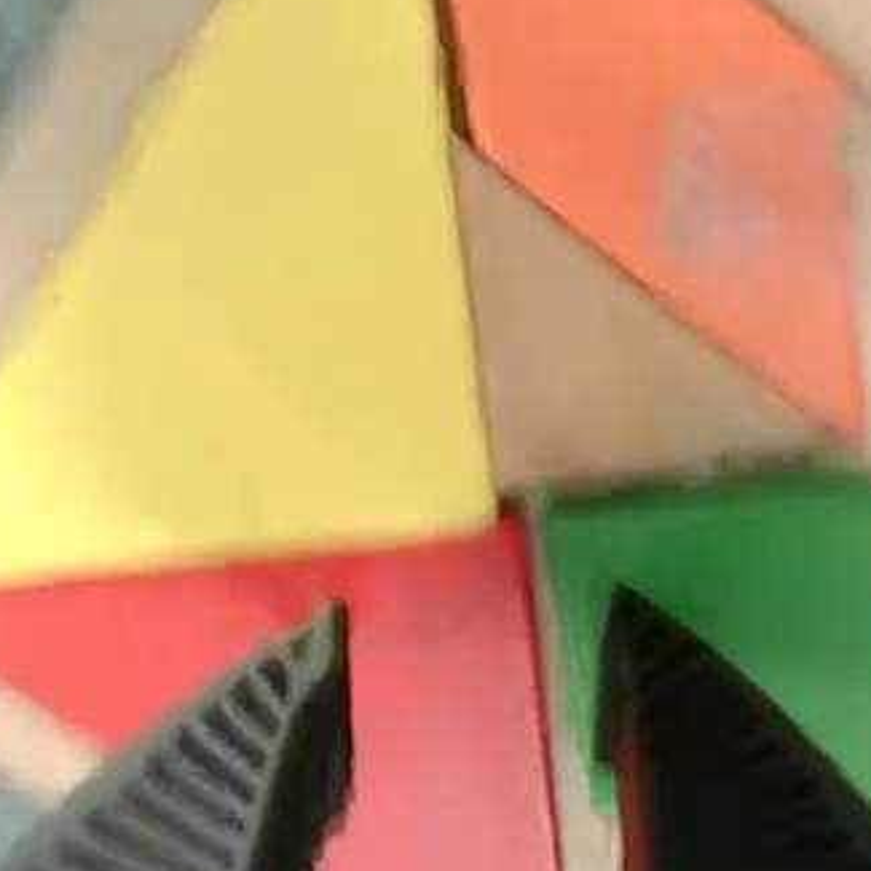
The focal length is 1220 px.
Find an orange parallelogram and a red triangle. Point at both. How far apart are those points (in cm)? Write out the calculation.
Orange parallelogram: at (657, 124), depth: about 10.6 cm
Red triangle: at (443, 754), depth: about 13.5 cm
Offset across the image: about 6.4 cm
Depth offset = 13.5 - 10.6 = 2.9 cm
Total distance = sqrt(offset across the image^2 + depth offset^2) = sqrt(6.4^2 + 2.9^2) = 7.0 cm
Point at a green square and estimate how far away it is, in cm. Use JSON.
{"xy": [751, 609], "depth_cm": 12.1}
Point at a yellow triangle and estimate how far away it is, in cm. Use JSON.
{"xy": [255, 339], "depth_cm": 11.9}
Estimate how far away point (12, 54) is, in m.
0.12
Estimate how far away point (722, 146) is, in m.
0.11
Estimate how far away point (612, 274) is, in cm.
11.4
